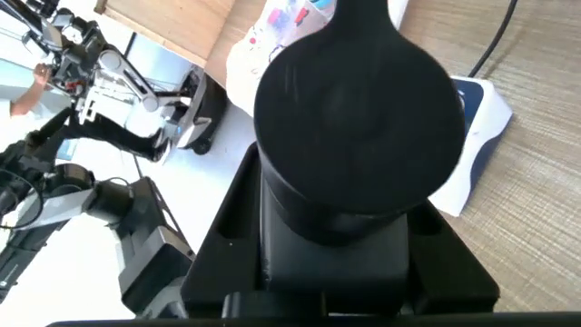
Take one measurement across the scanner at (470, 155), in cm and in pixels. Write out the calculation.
True size ≈ 11.3 cm
Opposite edges: (462, 209), (484, 79)
Size in the image = √((484 − 462)² + (209 − 79)²) = 132 px
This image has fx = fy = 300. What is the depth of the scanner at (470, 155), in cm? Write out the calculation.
Distance from the camera = focal length × true size / size in the image = 300 × 11.3 / 132 = 25.7 cm
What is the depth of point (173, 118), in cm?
195.0
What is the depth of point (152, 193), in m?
0.624
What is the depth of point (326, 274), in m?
0.069
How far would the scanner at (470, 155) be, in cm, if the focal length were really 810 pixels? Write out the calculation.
Distance from the camera = focal length × true size / size in the image = 810 × 11.3 / 132 = 69.3 cm
